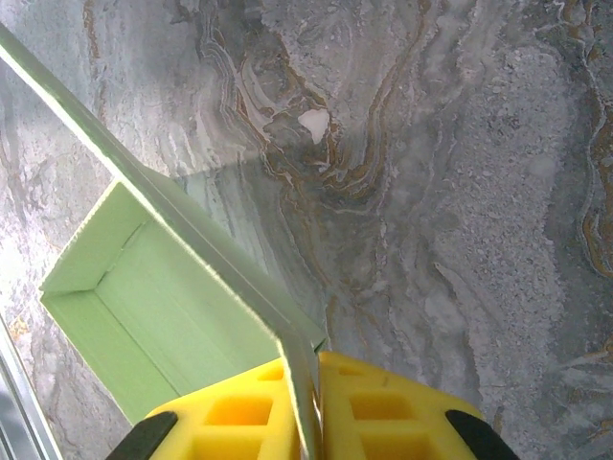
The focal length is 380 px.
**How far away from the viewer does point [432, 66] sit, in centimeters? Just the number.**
21.1

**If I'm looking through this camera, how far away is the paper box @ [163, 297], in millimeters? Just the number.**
244

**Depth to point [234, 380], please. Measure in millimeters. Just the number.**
75

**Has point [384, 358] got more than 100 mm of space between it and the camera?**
Yes

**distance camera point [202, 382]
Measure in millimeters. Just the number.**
233

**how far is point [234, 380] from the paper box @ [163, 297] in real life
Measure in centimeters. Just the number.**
18.7

